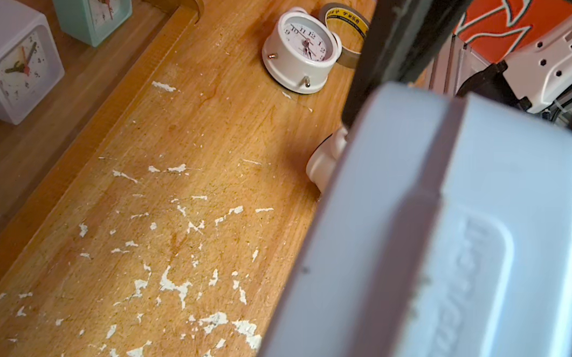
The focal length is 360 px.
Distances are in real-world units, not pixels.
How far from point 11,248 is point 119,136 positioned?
0.401ft

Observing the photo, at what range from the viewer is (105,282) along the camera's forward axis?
29.3cm

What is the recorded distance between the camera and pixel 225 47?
0.44 metres

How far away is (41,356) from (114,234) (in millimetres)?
89

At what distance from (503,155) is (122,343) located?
0.29 m

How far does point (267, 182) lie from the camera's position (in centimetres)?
38.4

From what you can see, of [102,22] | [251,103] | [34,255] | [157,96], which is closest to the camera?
[34,255]

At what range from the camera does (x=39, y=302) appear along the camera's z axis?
273mm

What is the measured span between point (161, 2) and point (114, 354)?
0.33m

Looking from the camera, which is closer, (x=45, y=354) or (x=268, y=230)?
(x=45, y=354)

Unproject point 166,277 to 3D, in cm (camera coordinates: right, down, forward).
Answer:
(-9.6, 7.7, 30.9)

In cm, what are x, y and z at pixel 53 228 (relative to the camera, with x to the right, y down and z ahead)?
(-17.4, 3.7, 29.7)

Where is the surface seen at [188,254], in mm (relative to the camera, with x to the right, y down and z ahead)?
(-82, 63, 324)

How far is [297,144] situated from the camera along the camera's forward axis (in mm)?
422

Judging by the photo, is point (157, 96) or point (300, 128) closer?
point (157, 96)

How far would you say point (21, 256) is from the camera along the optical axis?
262 mm

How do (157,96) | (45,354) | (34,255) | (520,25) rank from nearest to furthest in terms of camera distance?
(45,354), (34,255), (157,96), (520,25)

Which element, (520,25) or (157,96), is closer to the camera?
(157,96)

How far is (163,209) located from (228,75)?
17.2cm

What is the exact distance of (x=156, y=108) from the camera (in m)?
0.38

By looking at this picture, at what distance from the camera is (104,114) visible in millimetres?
327

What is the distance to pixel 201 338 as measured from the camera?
0.30 metres

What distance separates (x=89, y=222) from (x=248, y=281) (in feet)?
0.44
